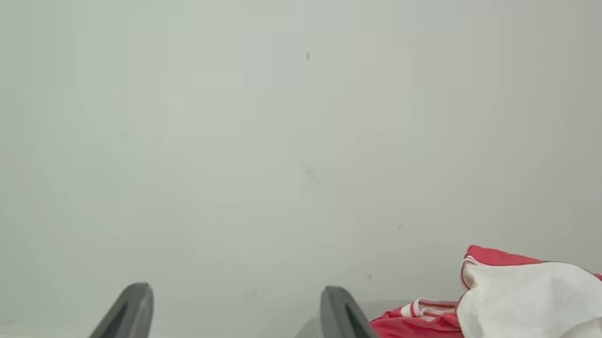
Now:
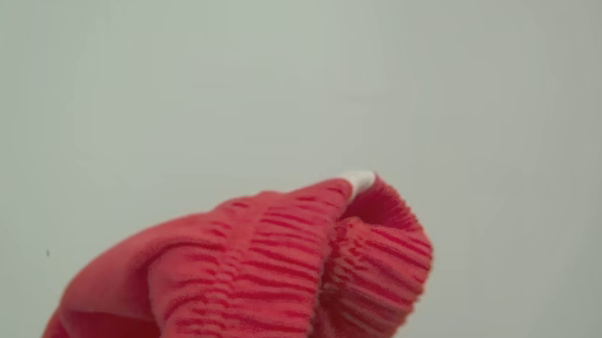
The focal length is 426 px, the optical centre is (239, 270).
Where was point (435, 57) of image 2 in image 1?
out of view
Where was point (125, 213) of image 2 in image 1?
[338, 7]
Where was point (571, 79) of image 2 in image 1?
out of view
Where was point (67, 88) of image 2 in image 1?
out of view
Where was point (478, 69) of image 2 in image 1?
out of view
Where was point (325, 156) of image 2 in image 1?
out of view
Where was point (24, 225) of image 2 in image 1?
[250, 21]
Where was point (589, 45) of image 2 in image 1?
out of view
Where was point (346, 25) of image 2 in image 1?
out of view
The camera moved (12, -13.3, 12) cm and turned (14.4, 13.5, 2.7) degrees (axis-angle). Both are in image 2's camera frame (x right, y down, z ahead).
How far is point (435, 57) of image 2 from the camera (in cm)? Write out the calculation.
Same point in image 1: out of view, so can't triangulate
Estimated depth: about 56.1 cm
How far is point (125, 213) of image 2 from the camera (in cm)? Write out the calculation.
Same point in image 1: (338, 7)
Lens distortion: small
With the camera's turn undone = (338, 7) rotated by (-14.4, -13.5, -2.7) degrees = (222, 140)
Disparity in x = 222 - 125 = 97 px
Pixels from centre = 222 - 239 = -17 px
Depth = (focal length * move right - pixels from centre * move ahead) / disparity = (426 * 12 - (-17) * 12) / 97 = (5112 - (-204)) / 97 = 5316 / 97 = 54.8 cm
